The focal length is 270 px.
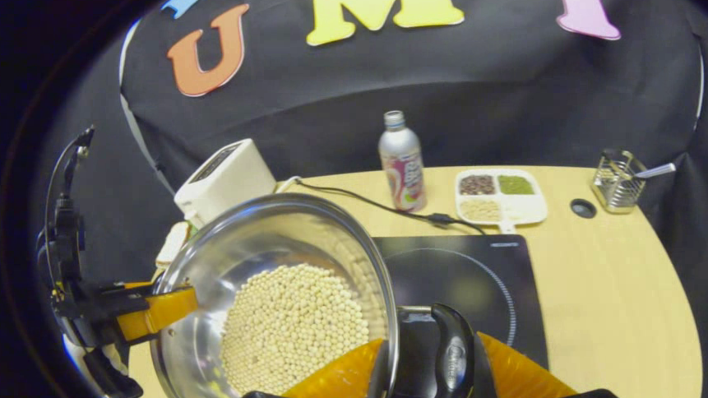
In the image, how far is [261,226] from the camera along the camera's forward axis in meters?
0.254

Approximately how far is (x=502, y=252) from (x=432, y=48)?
0.494 m

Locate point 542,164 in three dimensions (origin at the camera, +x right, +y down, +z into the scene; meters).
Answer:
(0.471, -0.123, 0.556)

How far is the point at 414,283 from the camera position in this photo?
0.288m

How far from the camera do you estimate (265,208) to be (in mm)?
245

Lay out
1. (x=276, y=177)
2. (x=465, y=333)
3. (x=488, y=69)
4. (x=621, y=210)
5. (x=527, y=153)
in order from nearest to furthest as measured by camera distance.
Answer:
(x=465, y=333) < (x=621, y=210) < (x=488, y=69) < (x=527, y=153) < (x=276, y=177)

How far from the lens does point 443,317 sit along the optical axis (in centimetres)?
12.1

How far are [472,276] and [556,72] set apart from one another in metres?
0.543

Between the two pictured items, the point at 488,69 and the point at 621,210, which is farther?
the point at 488,69

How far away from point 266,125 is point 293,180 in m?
0.203

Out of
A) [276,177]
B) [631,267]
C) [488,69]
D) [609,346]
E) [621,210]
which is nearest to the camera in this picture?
[609,346]

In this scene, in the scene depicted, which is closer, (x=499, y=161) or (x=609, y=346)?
(x=609, y=346)

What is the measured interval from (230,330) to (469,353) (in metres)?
0.244

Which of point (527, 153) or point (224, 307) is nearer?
point (224, 307)

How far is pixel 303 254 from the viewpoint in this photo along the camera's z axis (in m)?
0.255

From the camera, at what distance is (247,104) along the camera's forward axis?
0.661m

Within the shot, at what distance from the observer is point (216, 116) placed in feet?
2.300

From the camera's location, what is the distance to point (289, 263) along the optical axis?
0.263 meters

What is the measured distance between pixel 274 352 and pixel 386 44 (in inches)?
24.77

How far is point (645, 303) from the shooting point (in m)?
0.157

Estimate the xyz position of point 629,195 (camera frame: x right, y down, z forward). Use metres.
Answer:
(0.440, -0.032, 0.259)

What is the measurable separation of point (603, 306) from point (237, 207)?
45.4cm

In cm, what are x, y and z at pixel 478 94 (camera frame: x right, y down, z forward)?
(25.7, -28.0, 50.8)
